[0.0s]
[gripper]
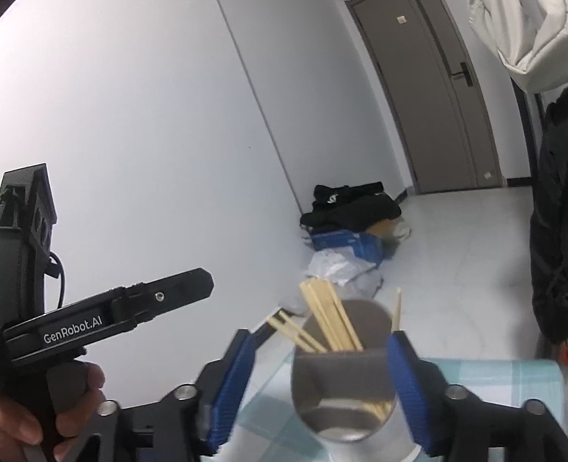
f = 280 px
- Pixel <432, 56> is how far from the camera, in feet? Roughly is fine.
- around 6 ft
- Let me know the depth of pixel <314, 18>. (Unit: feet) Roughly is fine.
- around 6 ft
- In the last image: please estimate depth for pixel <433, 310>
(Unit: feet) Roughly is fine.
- around 3 ft
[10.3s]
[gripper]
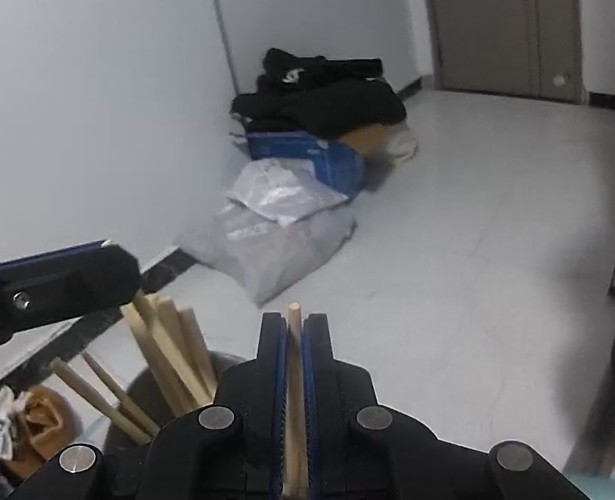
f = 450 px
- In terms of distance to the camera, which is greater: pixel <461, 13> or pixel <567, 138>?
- pixel <461, 13>
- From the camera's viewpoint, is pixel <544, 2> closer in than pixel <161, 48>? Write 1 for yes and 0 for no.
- 0
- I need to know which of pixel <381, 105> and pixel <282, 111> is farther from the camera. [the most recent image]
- pixel <381, 105>
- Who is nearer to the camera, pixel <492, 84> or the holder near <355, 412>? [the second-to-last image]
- the holder near <355, 412>
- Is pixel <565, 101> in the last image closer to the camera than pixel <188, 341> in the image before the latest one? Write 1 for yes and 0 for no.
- 0
